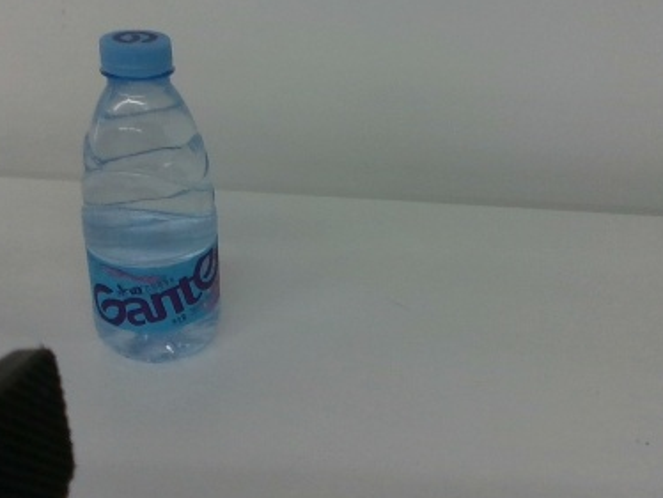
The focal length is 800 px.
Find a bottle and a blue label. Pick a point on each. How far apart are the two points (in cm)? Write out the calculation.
Bottle: at (146, 183), depth ~ 38.8 cm
Blue label: at (151, 298), depth ~ 40.7 cm
Difference across the image ~ 5.8 cm
Depth difference = 40.7 - 38.8 = 1.9 cm
Straight-line distance = sqrt(difference across the image**2 + depth difference**2) = sqrt(5.8**2 + 1.9**2) = 6.1 cm
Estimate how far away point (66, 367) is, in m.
0.417
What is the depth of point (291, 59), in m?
0.613
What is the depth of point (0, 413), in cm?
10.4
